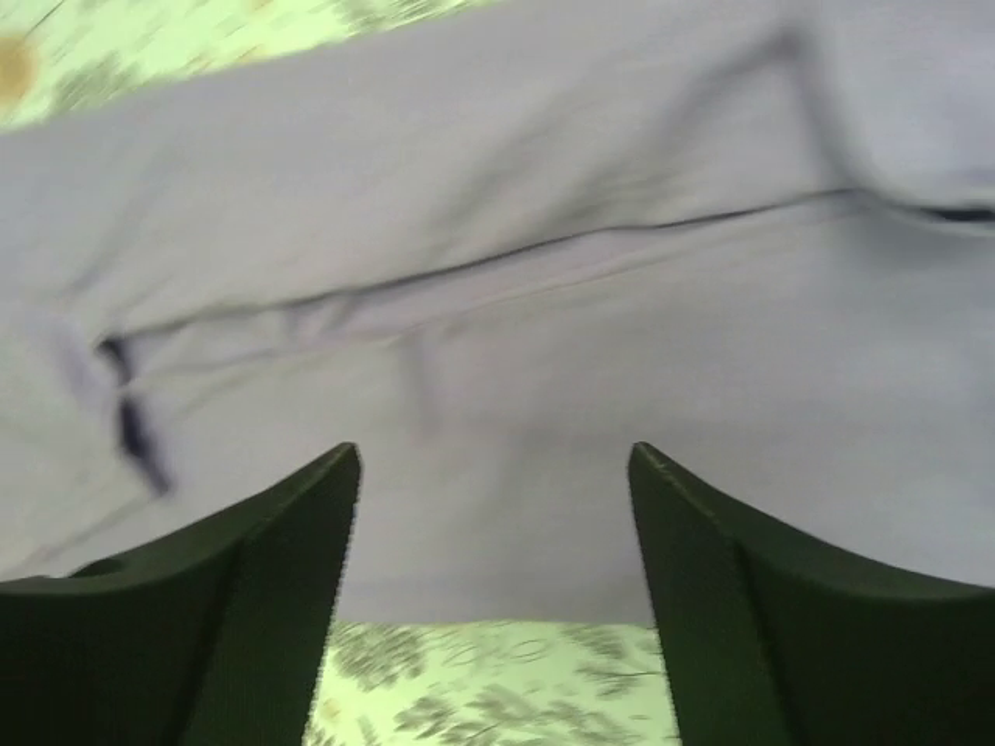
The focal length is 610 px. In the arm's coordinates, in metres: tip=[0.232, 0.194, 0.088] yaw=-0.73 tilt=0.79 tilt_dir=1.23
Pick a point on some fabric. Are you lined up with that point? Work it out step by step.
Fabric: pixel (548, 237)
Spot straight below the gripper: (572, 401)
Error right in the picture: about -0.009 m
Error up in the picture: about 0.059 m
Picture right, in the arm's axes = (cos(yaw), sin(yaw)) = (cos(-0.73), sin(-0.73)) = (0.745, -0.667)
Picture up, in the arm's axes = (-sin(yaw), cos(yaw)) = (0.667, 0.745)
Move = error right * picture right + error up * picture up = -0.009 * (0.745, -0.667) + 0.059 * (0.667, 0.745) = (0.033, 0.050) m
Goal = tip + move = (0.232, 0.194) + (0.033, 0.050) = (0.265, 0.244) m
Distance to move = sqrt(0.033^2 + 0.050^2) = 0.060 m
Lined up (within 0.02 m)? 0.060 >= 0.02, so no
